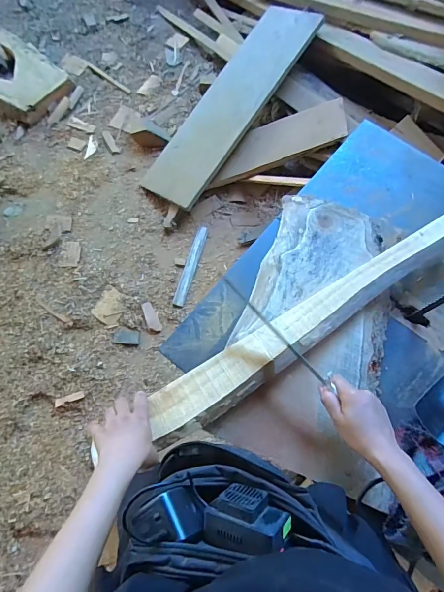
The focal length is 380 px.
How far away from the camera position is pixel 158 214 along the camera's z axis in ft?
5.076

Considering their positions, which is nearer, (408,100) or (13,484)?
(13,484)

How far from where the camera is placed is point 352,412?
1.525 ft

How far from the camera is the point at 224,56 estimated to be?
1857 mm

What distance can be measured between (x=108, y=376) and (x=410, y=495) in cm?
107.4

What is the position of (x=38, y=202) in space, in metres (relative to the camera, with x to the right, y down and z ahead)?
(-0.752, -0.384, 1.553)

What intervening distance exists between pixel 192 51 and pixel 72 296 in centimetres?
139.4

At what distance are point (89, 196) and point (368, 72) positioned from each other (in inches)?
48.79

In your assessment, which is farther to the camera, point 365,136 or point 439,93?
point 439,93

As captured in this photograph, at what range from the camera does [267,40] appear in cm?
161.4

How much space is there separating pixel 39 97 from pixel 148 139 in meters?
0.544

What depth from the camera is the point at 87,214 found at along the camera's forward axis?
1.531 metres

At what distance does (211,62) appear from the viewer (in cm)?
188.7

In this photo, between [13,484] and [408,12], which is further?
[408,12]

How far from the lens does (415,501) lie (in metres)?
0.396

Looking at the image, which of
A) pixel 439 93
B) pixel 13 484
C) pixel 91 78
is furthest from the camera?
pixel 91 78

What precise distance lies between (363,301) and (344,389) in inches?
6.75

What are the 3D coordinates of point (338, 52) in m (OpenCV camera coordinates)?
(0.478, -1.000, 1.546)

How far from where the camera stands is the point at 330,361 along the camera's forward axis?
579mm

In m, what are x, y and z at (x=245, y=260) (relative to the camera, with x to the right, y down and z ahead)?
(0.043, -0.064, 0.673)

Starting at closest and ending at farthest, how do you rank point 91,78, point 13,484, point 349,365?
point 349,365
point 13,484
point 91,78

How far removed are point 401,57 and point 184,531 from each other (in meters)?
1.753

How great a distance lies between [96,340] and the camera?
52.50 inches
